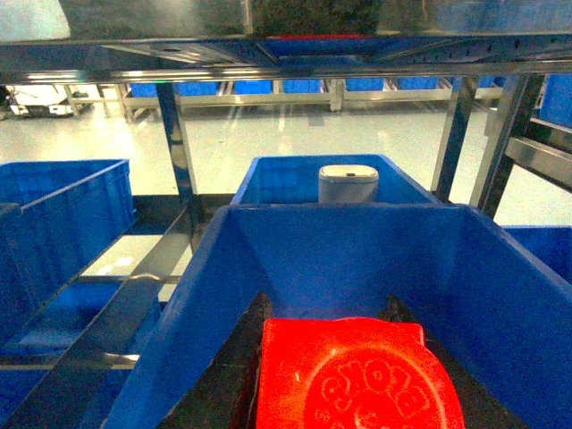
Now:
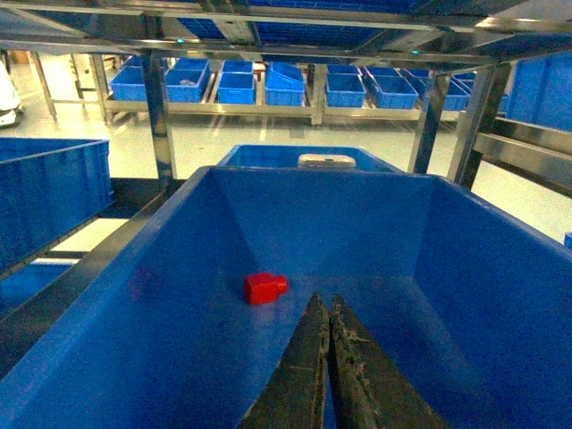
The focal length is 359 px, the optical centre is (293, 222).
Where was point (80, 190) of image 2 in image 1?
[105, 216]
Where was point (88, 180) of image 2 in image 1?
[112, 205]
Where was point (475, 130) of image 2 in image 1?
[506, 137]
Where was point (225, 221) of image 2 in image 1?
[247, 260]
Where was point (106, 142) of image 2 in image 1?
[126, 162]
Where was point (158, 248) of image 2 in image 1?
[181, 335]
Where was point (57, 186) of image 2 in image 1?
[82, 217]
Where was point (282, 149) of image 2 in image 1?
[302, 160]
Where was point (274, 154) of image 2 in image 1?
[294, 165]
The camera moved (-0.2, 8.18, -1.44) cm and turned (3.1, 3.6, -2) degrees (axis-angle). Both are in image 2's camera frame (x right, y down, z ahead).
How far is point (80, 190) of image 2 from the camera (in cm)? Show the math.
Same point in image 1: (105, 216)
Lens distortion: small
Corrected for the turn = (105, 216) rotated by (-3.1, -3.6, 2) degrees = (75, 228)
Disparity in y = 228 - 190 = 38 px
Pixels from centre = 228 - 222 = 6 px
Depth = (focal length * move down - pixels from centre * move ahead) / disparity = (359 * 8.18 - 6 * (-1.44)) / 38 = (2936.62 - (-8.64)) / 38 = 2945.26 / 38 = 77.5 cm
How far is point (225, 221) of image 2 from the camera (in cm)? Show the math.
Same point in image 1: (247, 260)
Lens distortion: small
Corrected for the turn = (247, 260) rotated by (-3.1, -3.6, 2) degrees = (222, 278)
Disparity in y = 278 - 221 = 57 px
Pixels from centre = 278 - 222 = 56 px
Depth = (focal length * move down - pixels from centre * move ahead) / disparity = (359 * 8.18 - 56 * (-1.44)) / 57 = (2936.62 - (-80.64)) / 57 = 3017.26 / 57 = 52.9 cm
